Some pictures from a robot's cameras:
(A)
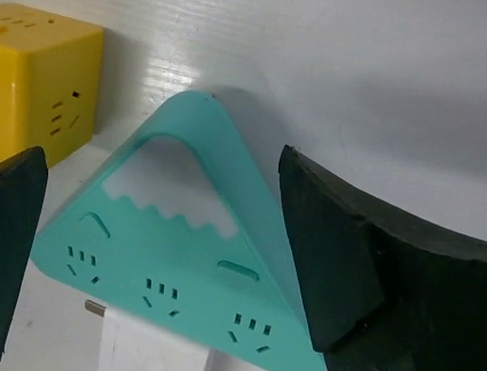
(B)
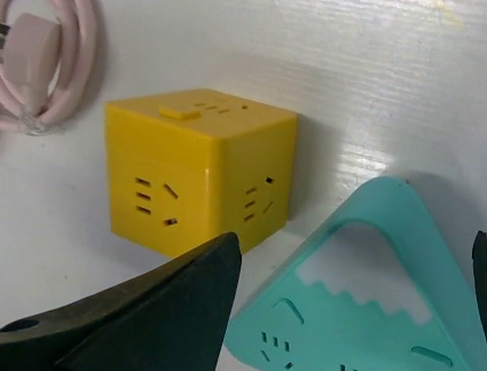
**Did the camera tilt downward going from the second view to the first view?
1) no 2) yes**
2)

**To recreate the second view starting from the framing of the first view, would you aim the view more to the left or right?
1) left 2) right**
1)

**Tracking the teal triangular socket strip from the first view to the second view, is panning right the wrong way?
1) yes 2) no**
2)

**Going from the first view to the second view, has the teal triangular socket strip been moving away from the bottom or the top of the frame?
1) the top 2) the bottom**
1)

